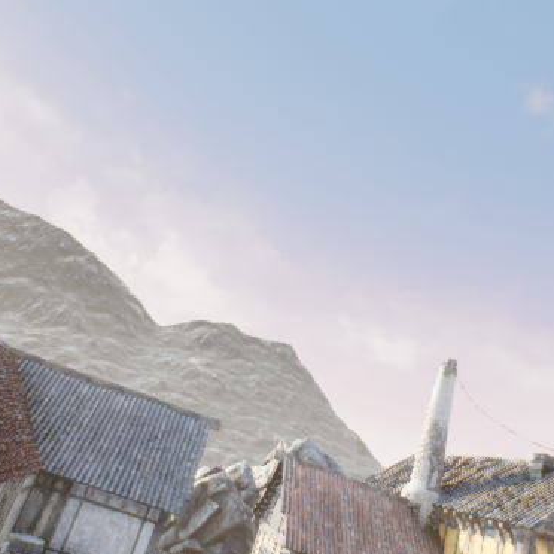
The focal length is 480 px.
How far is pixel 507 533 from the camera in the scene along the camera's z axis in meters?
15.0

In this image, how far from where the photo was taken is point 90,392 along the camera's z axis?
16537 mm

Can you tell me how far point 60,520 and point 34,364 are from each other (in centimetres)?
533

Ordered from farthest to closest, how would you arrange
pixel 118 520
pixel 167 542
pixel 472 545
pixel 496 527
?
1. pixel 167 542
2. pixel 472 545
3. pixel 496 527
4. pixel 118 520

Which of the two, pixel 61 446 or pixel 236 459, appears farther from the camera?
pixel 236 459

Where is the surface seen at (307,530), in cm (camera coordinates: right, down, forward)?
(106, 890, 1610)

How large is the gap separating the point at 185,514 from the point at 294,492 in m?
9.30

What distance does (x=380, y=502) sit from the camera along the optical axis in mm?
18555

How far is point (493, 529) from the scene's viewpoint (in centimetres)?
1589

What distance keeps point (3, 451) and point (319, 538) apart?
10.6 metres

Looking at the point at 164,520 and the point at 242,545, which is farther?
the point at 242,545

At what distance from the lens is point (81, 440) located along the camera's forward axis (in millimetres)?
14900

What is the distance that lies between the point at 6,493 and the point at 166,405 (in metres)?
6.53

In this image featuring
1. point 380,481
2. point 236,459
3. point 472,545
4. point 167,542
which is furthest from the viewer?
point 236,459

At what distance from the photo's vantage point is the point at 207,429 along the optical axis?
17090 millimetres

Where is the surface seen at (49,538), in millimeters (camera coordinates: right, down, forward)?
(-6747, 7844, 13803)

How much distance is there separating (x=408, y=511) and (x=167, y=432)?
10.3m

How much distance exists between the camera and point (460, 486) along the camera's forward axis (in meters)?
19.4

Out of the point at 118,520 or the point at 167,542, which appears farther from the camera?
the point at 167,542

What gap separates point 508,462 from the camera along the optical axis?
19982 millimetres

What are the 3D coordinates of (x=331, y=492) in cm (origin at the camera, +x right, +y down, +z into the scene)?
(209, 837, 1789)

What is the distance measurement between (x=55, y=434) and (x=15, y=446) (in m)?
3.01

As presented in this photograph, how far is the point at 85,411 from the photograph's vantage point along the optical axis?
51.8 ft
